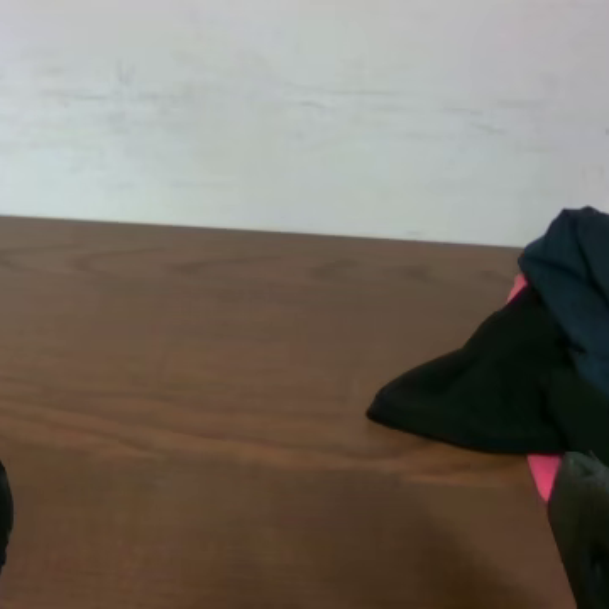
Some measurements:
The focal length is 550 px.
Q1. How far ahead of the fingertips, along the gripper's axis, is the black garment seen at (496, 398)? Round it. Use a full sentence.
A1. Along where the gripper points, the separation between its tips and the black garment seen at (496, 398) is 23 centimetres.

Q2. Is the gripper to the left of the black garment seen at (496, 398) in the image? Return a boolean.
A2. True

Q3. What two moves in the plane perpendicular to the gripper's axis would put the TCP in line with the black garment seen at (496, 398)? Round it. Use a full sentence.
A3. The in-plane displacement from the gripper axis to the black garment seen at (496, 398) amounts to 14 centimetres to the right and 13 centimetres down.

